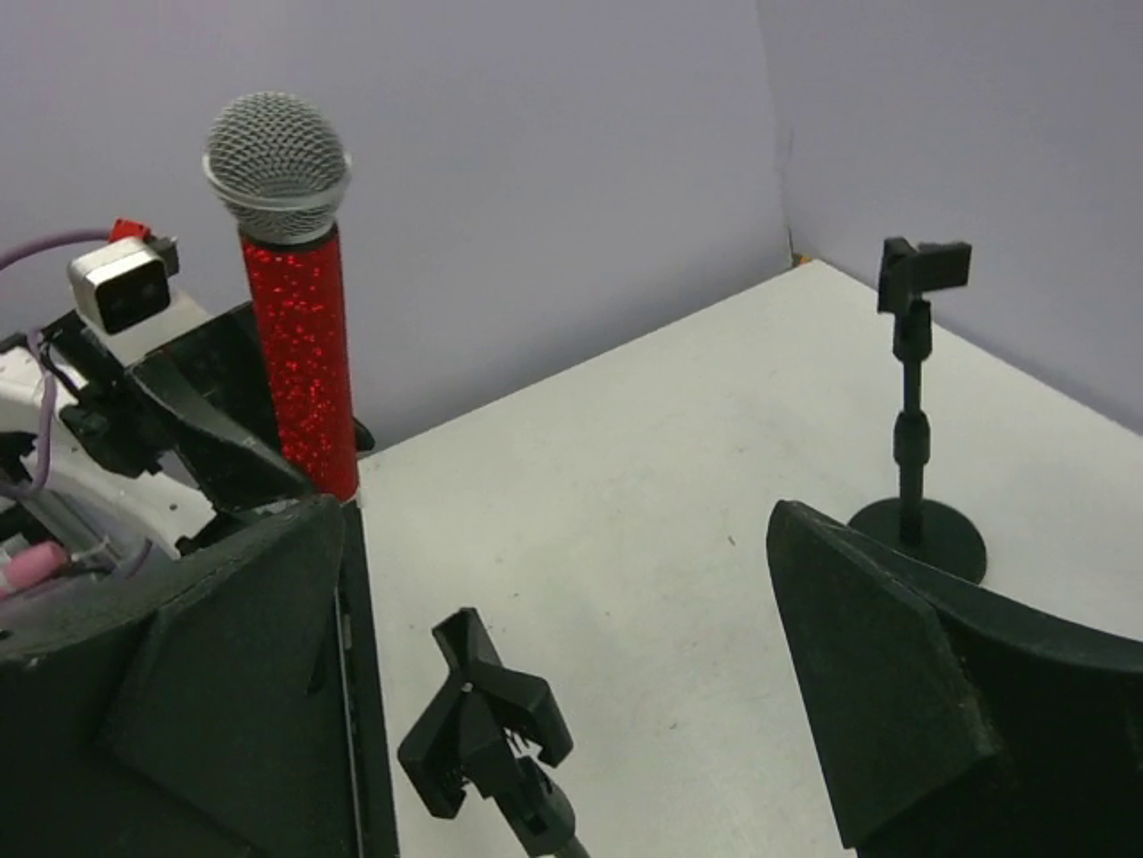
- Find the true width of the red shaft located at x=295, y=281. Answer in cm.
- 4 cm, roughly.
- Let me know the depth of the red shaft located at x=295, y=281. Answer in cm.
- The red shaft located at x=295, y=281 sits about 29 cm away.
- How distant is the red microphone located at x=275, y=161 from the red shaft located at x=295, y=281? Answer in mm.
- Just about 53 mm.
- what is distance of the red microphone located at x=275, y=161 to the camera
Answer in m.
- About 0.25 m.
